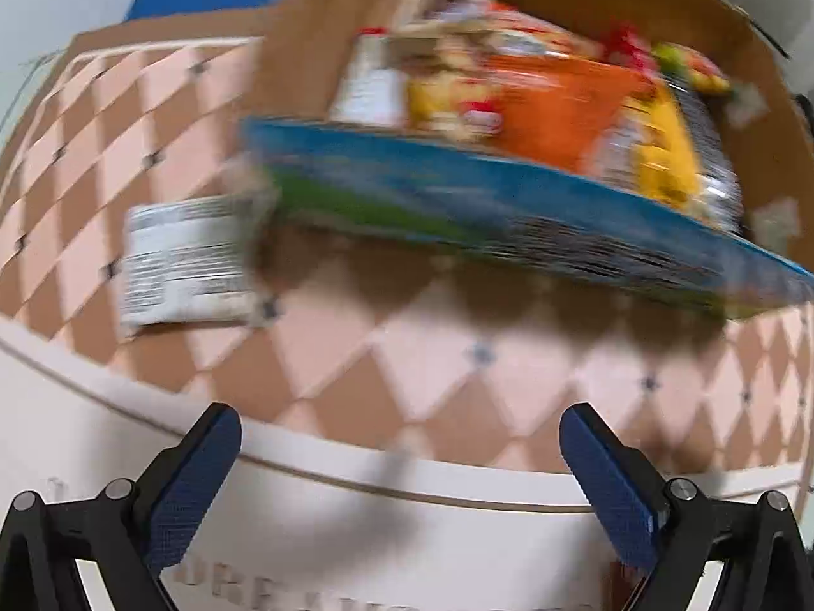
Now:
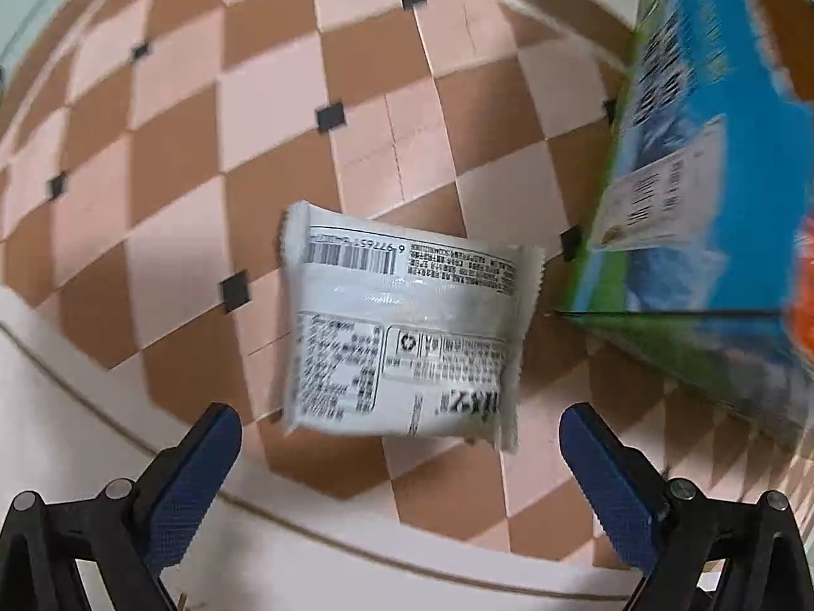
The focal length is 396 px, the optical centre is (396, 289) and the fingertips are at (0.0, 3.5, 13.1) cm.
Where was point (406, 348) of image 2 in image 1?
[179, 260]
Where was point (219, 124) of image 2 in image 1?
[100, 182]
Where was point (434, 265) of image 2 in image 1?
[196, 212]
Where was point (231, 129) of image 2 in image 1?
[106, 182]
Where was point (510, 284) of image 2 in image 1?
[243, 210]
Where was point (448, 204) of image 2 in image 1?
[212, 183]
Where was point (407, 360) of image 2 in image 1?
[180, 267]
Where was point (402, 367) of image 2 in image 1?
[178, 272]
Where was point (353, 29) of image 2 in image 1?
[166, 103]
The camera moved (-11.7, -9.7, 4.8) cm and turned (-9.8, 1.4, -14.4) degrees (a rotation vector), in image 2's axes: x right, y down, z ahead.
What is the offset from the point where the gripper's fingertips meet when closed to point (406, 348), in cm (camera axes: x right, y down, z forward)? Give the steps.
Match in image 1: (179, 260)
Lens distortion: too large to triangulate
Depth ≈ 15.3 cm
Right of the camera = (x − centre x) × depth / focal length = (406 − 396) × 15.3 / 396 = 0.4 cm
Down from the camera = (y − centre y) × depth / focal length = (348 − 289) × 15.3 / 396 = 2.3 cm
From the fingertips = (right, down, depth) − fingertips = (0.4, 2.3, 15.3) − (0.0, 3.5, 13.1) = (0.4, -1.2, 2.2) cm
Would closing now pinch that exact spot? no
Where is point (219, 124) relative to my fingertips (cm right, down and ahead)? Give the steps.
Match in image 1: (100, 182)
Lens distortion: too large to triangulate
Depth ≈ 15.1 cm
Right of the camera ≈ -7.8 cm
Down from the camera ≈ -7.3 cm
From the fingertips = (right, down, depth) − fingertips = (-7.8, -7.3, 15.1) − (0.0, 3.5, 13.1) = (-7.8, -10.8, 2.0) cm
Would closing now pinch that exact spot? no
